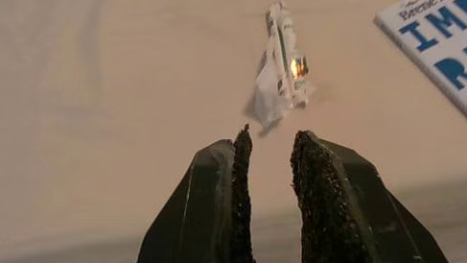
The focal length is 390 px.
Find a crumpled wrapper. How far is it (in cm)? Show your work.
Location: (280, 65)
Edge pixels: (259, 66), (308, 77)
Span in pixels = sqrt((308 - 259)^2 + (77 - 66)^2) = 50 px
Real span: about 5.8 cm
Distance = focal length * real span / span in pixels = 390 * 5.8 / 50 = 45.2 cm
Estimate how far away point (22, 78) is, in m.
0.45
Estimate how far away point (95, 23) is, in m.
0.49
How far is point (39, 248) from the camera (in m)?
0.36
